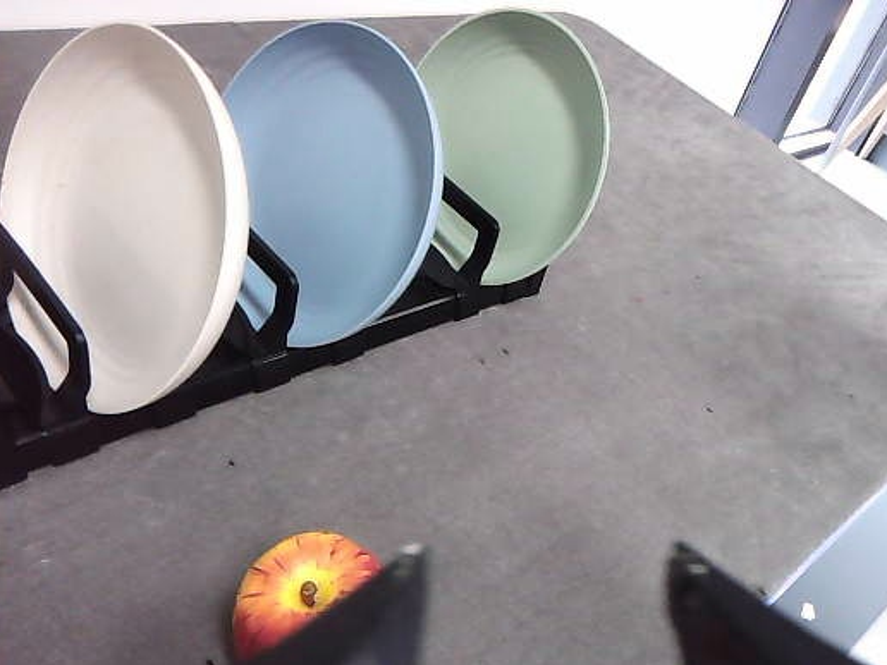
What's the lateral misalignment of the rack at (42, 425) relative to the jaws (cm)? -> 26.1 to the left
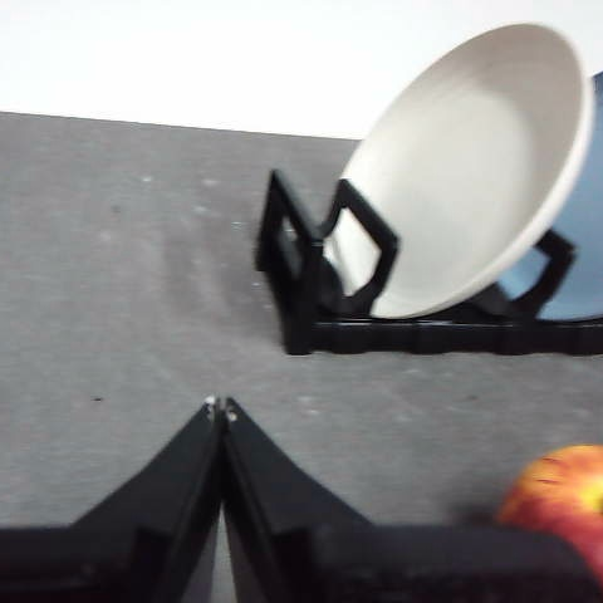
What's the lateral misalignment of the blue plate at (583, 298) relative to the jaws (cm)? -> 23.7 to the right
